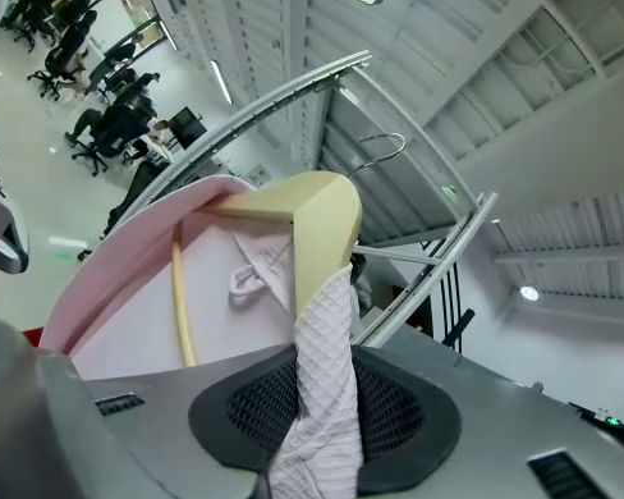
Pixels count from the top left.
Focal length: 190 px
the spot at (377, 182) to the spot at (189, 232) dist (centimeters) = 77
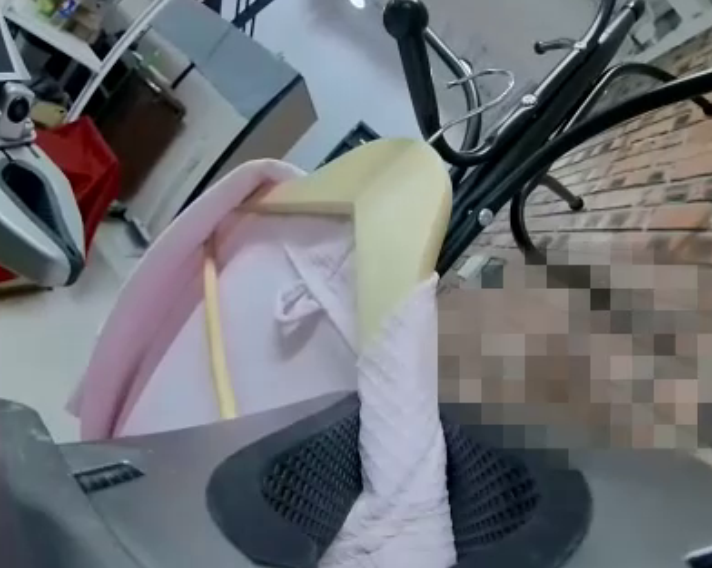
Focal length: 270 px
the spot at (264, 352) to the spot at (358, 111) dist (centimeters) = 733
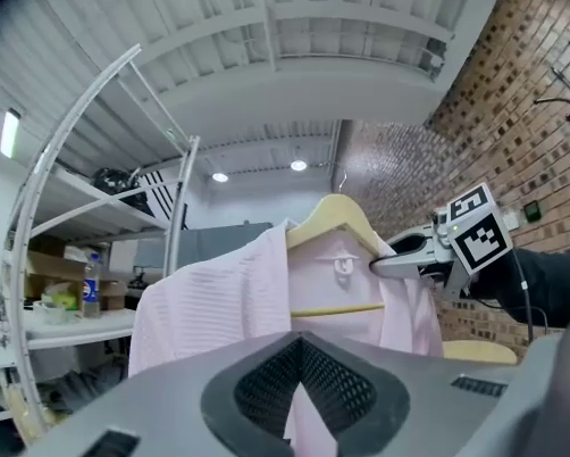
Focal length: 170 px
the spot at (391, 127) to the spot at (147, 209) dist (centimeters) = 539
